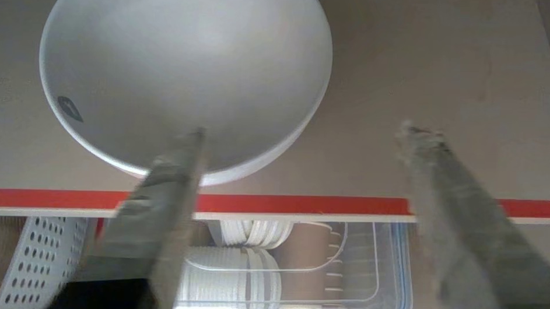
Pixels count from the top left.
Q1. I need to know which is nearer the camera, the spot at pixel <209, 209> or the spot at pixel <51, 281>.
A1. The spot at pixel <209, 209>

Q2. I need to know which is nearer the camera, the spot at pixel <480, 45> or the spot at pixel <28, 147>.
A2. The spot at pixel <28, 147>

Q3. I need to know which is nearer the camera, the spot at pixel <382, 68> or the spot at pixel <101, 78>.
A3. The spot at pixel <101, 78>

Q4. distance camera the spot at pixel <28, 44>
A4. 21.9 centimeters

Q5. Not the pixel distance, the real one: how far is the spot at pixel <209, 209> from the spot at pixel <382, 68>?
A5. 13.3 centimeters

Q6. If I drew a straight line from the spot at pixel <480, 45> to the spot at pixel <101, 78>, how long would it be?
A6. 22.3 centimeters

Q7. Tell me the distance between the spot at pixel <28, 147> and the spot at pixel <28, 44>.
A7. 6.6 centimeters

